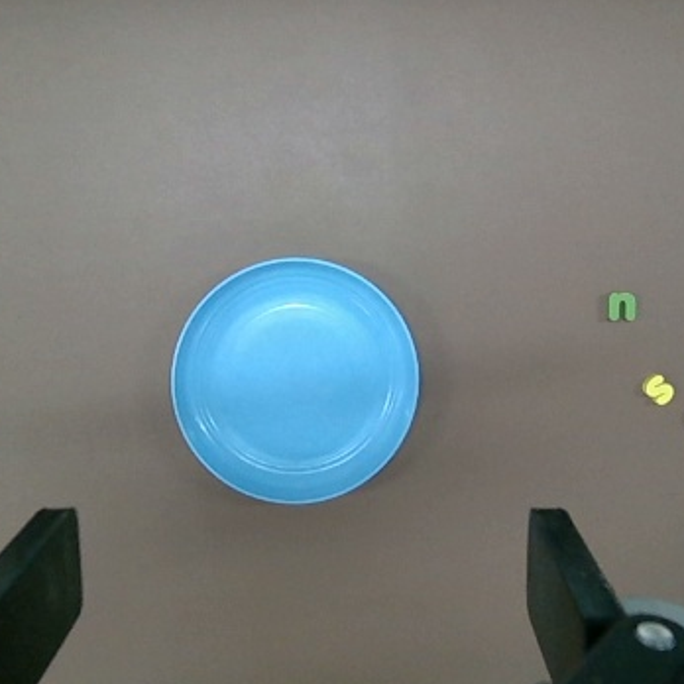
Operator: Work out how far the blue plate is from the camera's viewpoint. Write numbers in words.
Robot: sixty-three centimetres
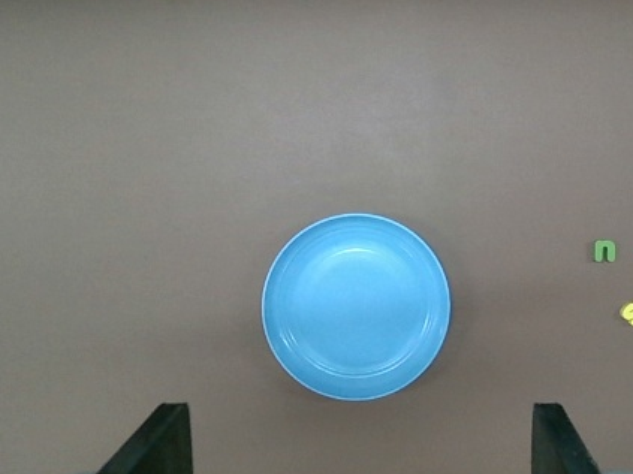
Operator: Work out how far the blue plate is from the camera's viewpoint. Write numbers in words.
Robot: sixty-three centimetres
